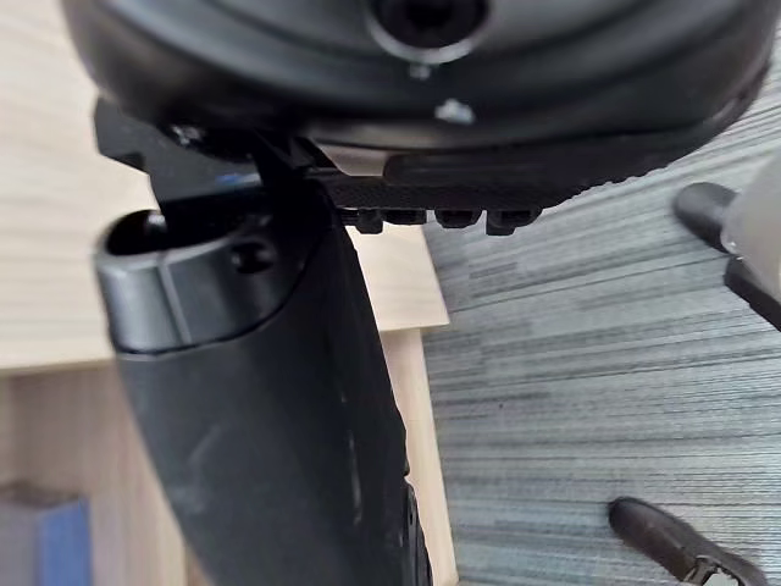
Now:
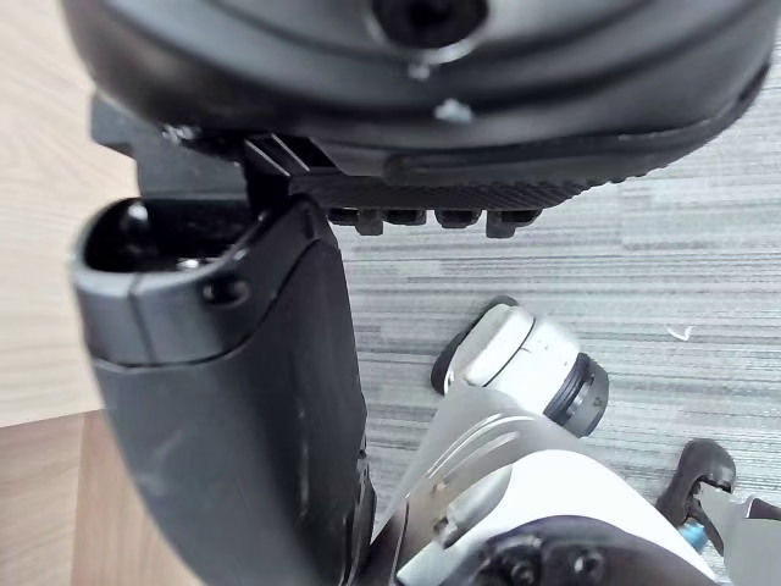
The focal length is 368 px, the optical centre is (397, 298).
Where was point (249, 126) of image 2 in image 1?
on the gripper
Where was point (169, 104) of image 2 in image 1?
on the gripper
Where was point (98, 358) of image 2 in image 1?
on the gripper
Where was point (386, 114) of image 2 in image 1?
on the gripper
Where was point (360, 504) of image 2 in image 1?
on the gripper
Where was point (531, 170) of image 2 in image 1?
on the gripper
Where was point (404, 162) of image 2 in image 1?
on the gripper
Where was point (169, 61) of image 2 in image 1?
on the gripper
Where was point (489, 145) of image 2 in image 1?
on the gripper
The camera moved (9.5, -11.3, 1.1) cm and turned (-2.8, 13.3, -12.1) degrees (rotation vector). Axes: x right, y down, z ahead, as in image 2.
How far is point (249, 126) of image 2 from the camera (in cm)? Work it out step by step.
Match in image 1: it moves with the camera, so can't triangulate
Estimated depth ≈ 4.8 cm
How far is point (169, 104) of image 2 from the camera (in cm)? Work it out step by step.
Match in image 1: it moves with the camera, so can't triangulate
Estimated depth ≈ 4.5 cm
